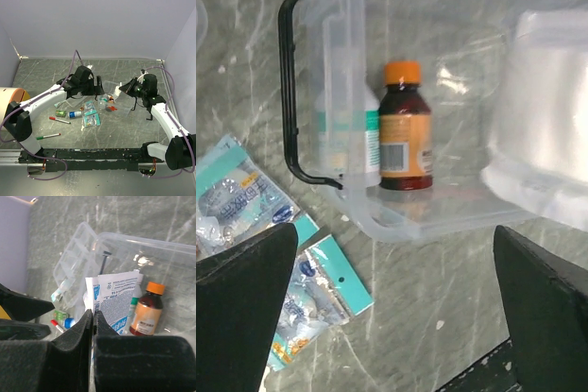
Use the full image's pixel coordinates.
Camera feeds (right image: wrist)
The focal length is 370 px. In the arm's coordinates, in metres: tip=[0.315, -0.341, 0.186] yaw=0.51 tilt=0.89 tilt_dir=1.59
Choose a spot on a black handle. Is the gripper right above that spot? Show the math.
Black handle: at (287, 102)
Where the gripper would land: (365, 215)
Error right in the picture ≈ -0.014 m
Error up in the picture ≈ 0.069 m
Picture right, in the arm's axes = (cos(yaw), sin(yaw)) = (cos(0.51), sin(0.51)) = (0.873, 0.488)
Picture up, in the arm's axes = (-sin(yaw), cos(yaw)) = (-0.488, 0.873)
Move = error right × picture right + error up × picture up = -0.014 × (0.873, 0.488) + 0.069 × (-0.488, 0.873) = (-0.046, 0.053) m
New position = tip + move = (0.315, -0.341) + (-0.046, 0.053) = (0.269, -0.288) m
Distance to move = √((-0.046)² + 0.053²) = 0.070 m
Lined up (within 0.02 m)? 0.070 ≥ 0.02, so no
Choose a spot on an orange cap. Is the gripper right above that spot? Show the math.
Orange cap: at (402, 73)
Where the gripper would land: (365, 215)
Error right in the picture ≈ 0.065 m
Error up in the picture ≈ 0.091 m
Picture right, in the arm's axes = (cos(yaw), sin(yaw)) = (cos(0.51), sin(0.51)) = (0.873, 0.488)
Picture up, in the arm's axes = (-sin(yaw), cos(yaw)) = (-0.488, 0.873)
Move = error right × picture right + error up × picture up = 0.065 × (0.873, 0.488) + 0.091 × (-0.488, 0.873) = (0.012, 0.111) m
New position = tip + move = (0.315, -0.341) + (0.012, 0.111) = (0.327, -0.230) m
Distance to move = √(0.012² + 0.111²) = 0.112 m
Lined up (within 0.02 m)? 0.112 ≥ 0.02, so no
